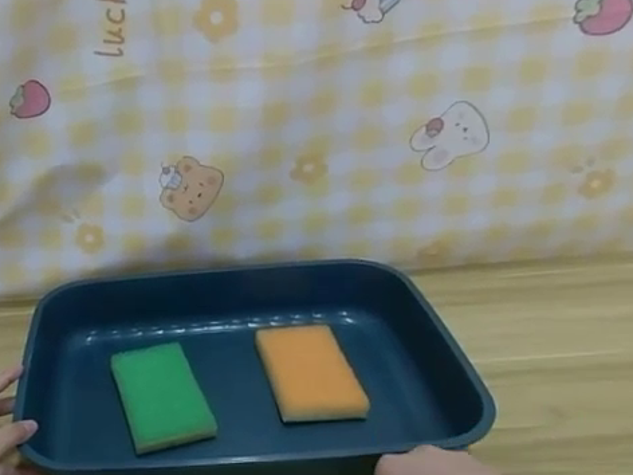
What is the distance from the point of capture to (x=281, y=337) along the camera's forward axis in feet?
1.950

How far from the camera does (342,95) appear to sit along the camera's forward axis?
23.66 inches

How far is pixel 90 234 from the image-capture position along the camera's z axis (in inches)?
24.31

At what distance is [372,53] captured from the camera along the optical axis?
592 mm

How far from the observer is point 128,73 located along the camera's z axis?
55.2 cm

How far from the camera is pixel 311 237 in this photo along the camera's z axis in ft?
2.215

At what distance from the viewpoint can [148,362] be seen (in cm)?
55.6

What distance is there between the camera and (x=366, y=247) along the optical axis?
709mm

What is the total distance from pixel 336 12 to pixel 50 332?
1.360ft

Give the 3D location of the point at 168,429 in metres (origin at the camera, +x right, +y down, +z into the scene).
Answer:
(-0.115, 0.174, 0.491)

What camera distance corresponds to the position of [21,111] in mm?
519

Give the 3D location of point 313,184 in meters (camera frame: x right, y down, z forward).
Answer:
(-0.005, -0.056, 0.641)

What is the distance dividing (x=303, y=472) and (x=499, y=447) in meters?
0.167

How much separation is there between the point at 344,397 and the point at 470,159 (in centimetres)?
29.5

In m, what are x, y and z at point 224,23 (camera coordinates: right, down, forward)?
(-0.077, -0.199, 0.542)
